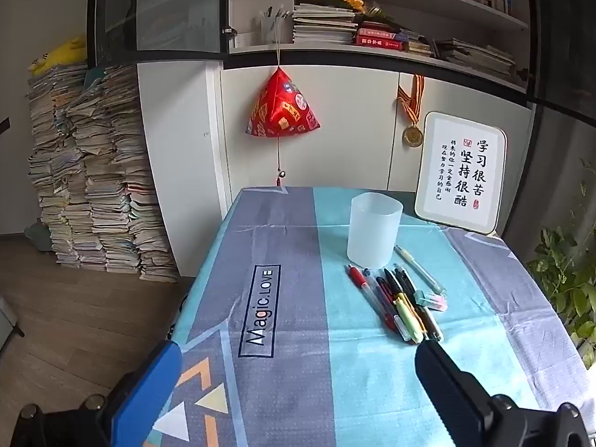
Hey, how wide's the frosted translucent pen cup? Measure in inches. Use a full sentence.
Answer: The physical width of the frosted translucent pen cup comes out to 2.9 inches.
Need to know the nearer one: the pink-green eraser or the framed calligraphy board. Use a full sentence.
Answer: Of the pink-green eraser and the framed calligraphy board, the lower depth value goes to the pink-green eraser.
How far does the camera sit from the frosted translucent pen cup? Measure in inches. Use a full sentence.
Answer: The distance from the camera to the frosted translucent pen cup is 14.9 inches.
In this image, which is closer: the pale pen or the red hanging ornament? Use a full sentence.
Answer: Looking at the pale pen and the red hanging ornament, what sits nearer the lens is the pale pen.
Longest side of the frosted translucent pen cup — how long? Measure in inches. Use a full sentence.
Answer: Along its longest axis, the frosted translucent pen cup measures 4.7 inches.
